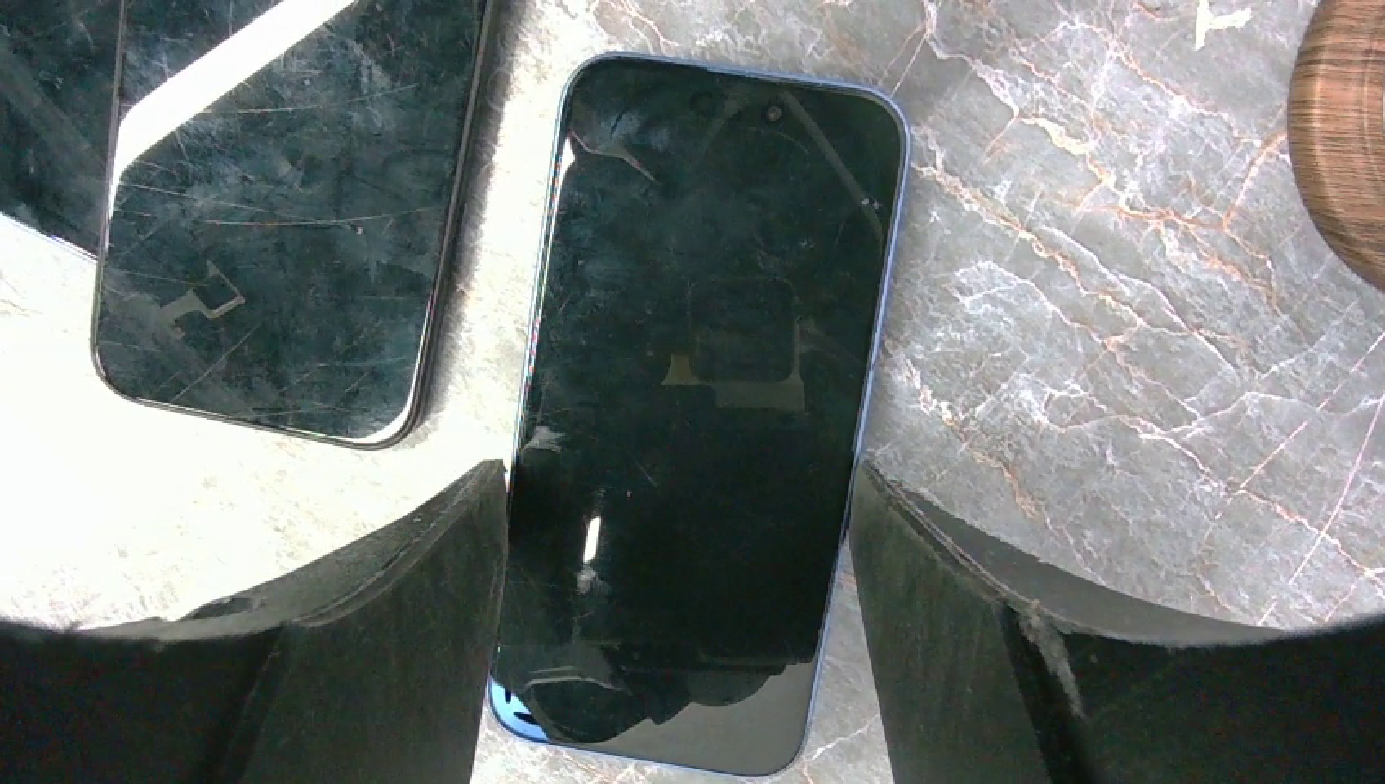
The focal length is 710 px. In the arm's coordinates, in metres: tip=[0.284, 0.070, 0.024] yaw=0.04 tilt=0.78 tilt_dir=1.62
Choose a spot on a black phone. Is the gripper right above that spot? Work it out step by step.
Black phone: pixel (729, 170)
Where the gripper would land: (681, 473)
Error right in the picture ≈ 0.009 m
Error up in the picture ≈ 0.062 m
Picture right, in the arm's axes = (cos(yaw), sin(yaw)) = (cos(0.04), sin(0.04)) = (0.999, 0.040)
Picture up, in the arm's axes = (-sin(yaw), cos(yaw)) = (-0.040, 0.999)
Move = error right × picture right + error up × picture up = 0.009 × (0.999, 0.040) + 0.062 × (-0.040, 0.999) = (0.007, 0.062) m
Target = tip + move = (0.284, 0.070) + (0.007, 0.062) = (0.291, 0.132) m
Length of the move = √(0.007² + 0.062²) = 0.062 m
Lined up (within 0.02 m)? 0.062 ≥ 0.02, so no
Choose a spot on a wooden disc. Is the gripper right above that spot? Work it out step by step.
Wooden disc: pixel (1340, 72)
Where the gripper would land: (681, 473)
Error right in the picture ≈ 0.136 m
Error up in the picture ≈ 0.083 m
Picture right, in the arm's axes = (cos(yaw), sin(yaw)) = (cos(0.04), sin(0.04)) = (0.999, 0.040)
Picture up, in the arm's axes = (-sin(yaw), cos(yaw)) = (-0.040, 0.999)
Move = error right × picture right + error up × picture up = 0.136 × (0.999, 0.040) + 0.083 × (-0.040, 0.999) = (0.133, 0.088) m
Target = tip + move = (0.284, 0.070) + (0.133, 0.088) = (0.417, 0.158) m
Length of the move = √(0.133² + 0.088²) = 0.159 m
Lined up (within 0.02 m)? 0.159 ≥ 0.02, so no
